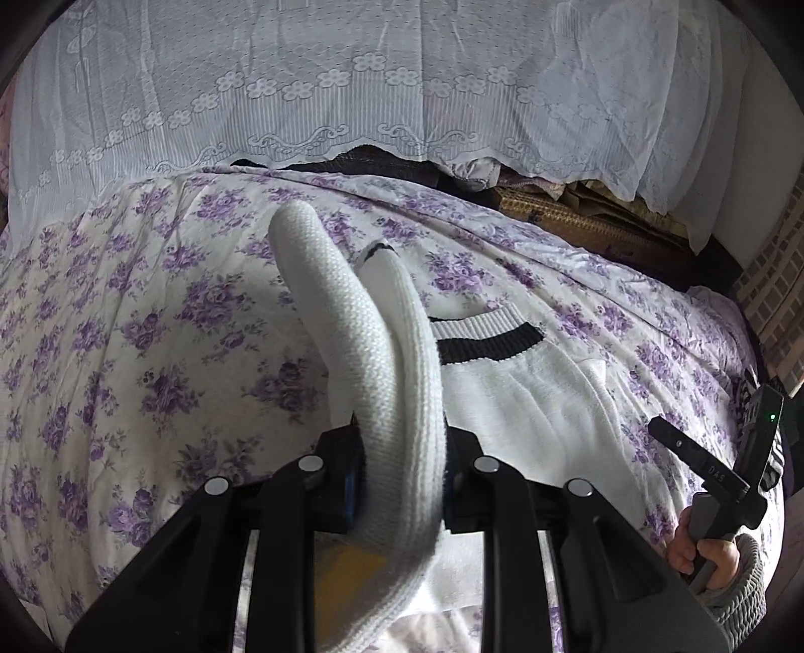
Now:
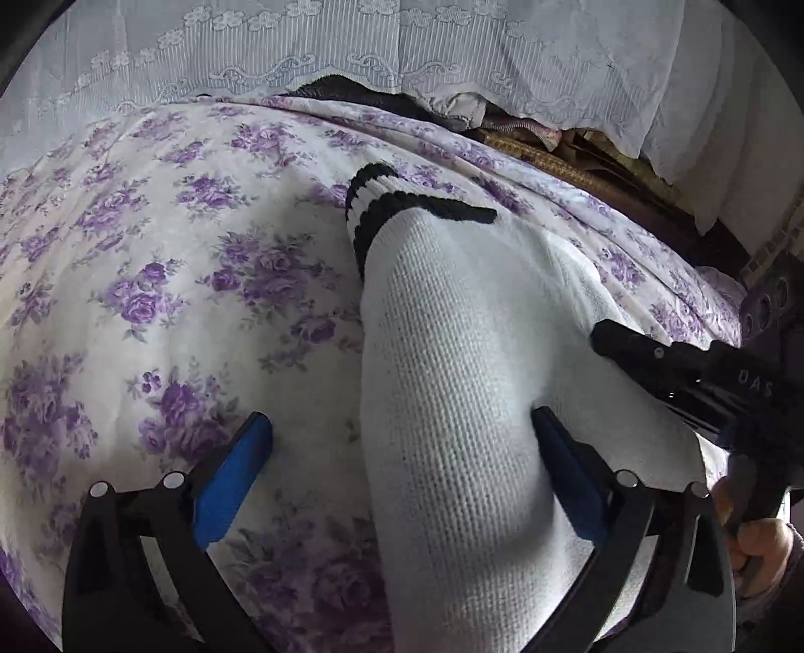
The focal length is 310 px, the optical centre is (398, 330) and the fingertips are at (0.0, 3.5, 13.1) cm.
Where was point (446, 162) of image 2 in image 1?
[477, 247]
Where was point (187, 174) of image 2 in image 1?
[276, 271]
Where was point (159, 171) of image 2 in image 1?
[248, 266]
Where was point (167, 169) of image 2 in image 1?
[255, 265]
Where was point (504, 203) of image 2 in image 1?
[522, 280]
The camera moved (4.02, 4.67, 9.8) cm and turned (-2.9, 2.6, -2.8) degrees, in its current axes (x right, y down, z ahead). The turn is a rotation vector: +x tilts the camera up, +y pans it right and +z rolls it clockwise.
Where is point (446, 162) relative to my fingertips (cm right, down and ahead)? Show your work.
Same point in image 1: (477, 247)
Lens distortion: too large to triangulate
Depth ≈ 26.7 cm
Right of the camera ≈ 4.7 cm
Down from the camera ≈ -16.4 cm
Offset = (right, down, depth) - fingertips = (4.7, -16.4, 26.7) - (0.0, 3.5, 13.1) = (4.7, -19.9, 13.6) cm
If I closed now, would that point be between the fingertips? no
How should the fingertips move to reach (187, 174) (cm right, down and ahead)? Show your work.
Same point in image 1: (276, 271)
Lens distortion: too large to triangulate
Depth ≈ 18.1 cm
Right of the camera ≈ -16.8 cm
Down from the camera ≈ -12.5 cm
Offset = (right, down, depth) - fingertips = (-16.8, -12.5, 18.1) - (0.0, 3.5, 13.1) = (-16.8, -16.0, 5.0) cm
If I closed now, would that point be between the fingertips? no
